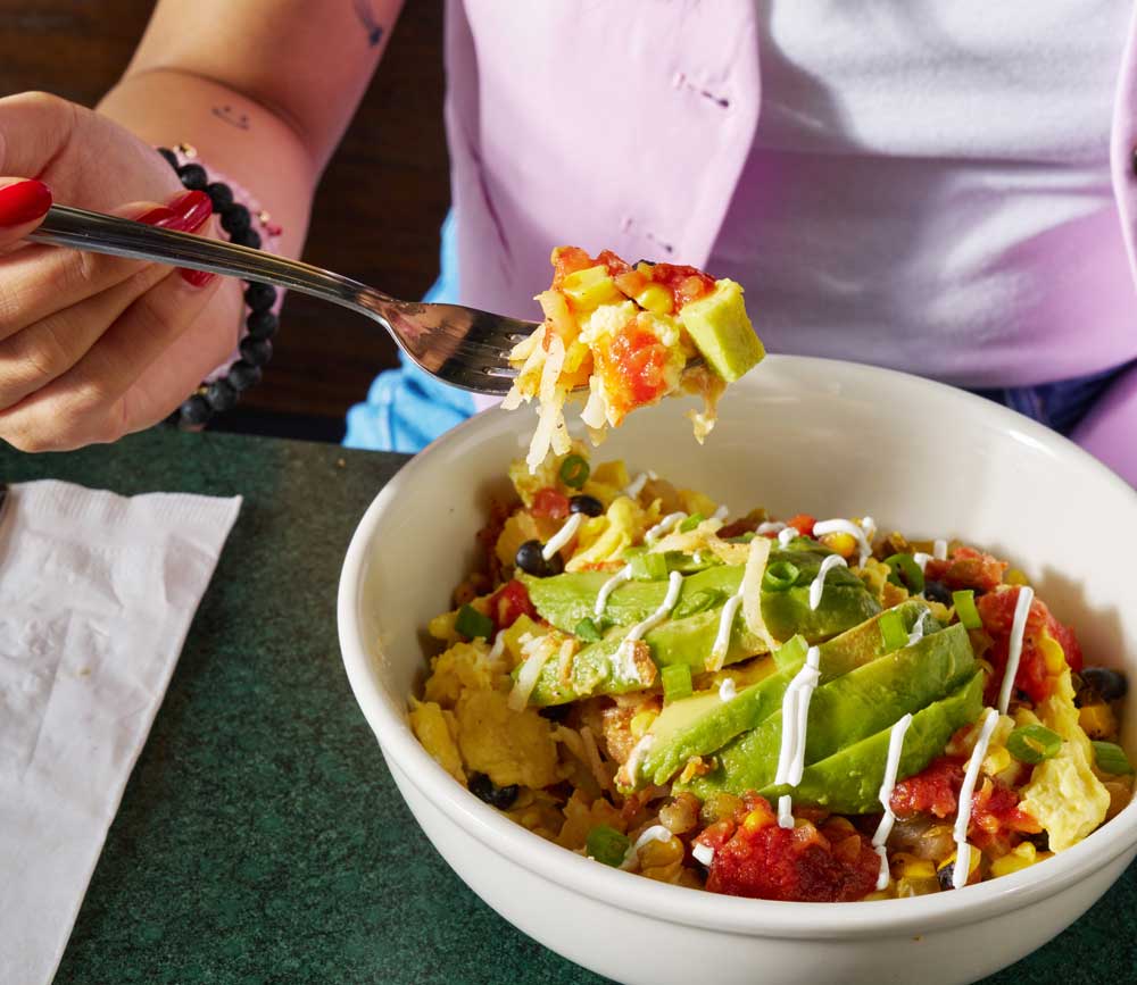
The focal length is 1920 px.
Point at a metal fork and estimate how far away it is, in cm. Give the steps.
Pixel: (407, 322)
Endpoints: (49, 209), (506, 352)
Span in the image = sqrt((506 - 49)**2 + (352 - 209)**2) = 479 px
Real span ~ 10.9 cm
Depth = focal length * real span / span in the image = 1920 * 10.9 / 479 = 43.7 cm
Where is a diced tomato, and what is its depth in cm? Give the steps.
Pixel: (787, 859)
Endpoints: (696, 839), (876, 875)
Span in the image = sqrt((876 - 696)**2 + (875 - 839)**2) = 184 px
Real span ~ 3.7 cm
Depth = focal length * real span / span in the image = 1920 * 3.7 / 184 = 38.6 cm
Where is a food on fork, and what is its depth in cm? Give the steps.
Pixel: (628, 344)
Endpoints: (519, 374), (746, 315)
Span in the image = sqrt((746 - 519)**2 + (374 - 315)**2) = 235 px
Real span ~ 5.0 cm
Depth = focal length * real span / span in the image = 1920 * 5.0 / 235 = 40.9 cm
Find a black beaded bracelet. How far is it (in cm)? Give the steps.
Pixel: (254, 303)
Endpoints: (188, 147), (235, 403)
Span in the image = sqrt((235 - 188)**2 + (403 - 147)**2) = 260 px
Real span ~ 7.1 cm
Depth = focal length * real span / span in the image = 1920 * 7.1 / 260 = 52.4 cm
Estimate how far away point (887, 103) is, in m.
0.50
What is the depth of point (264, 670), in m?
0.47
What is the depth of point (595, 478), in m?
0.48
